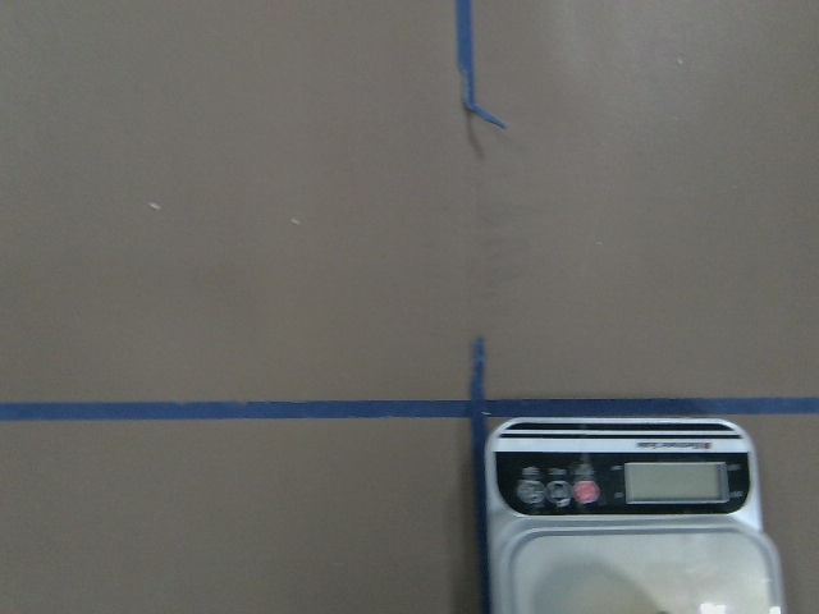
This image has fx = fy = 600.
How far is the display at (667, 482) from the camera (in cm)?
33.0
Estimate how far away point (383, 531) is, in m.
0.326
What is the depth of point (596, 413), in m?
0.340
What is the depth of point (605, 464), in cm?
31.5
